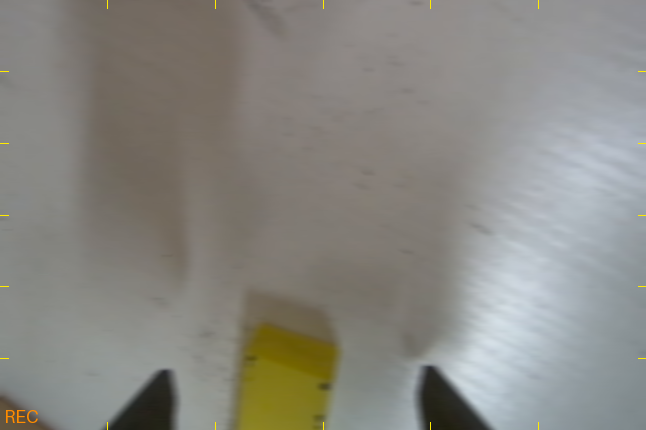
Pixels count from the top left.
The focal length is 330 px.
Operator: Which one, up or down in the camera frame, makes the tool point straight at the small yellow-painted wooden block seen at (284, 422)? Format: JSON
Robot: {"answer": "down"}
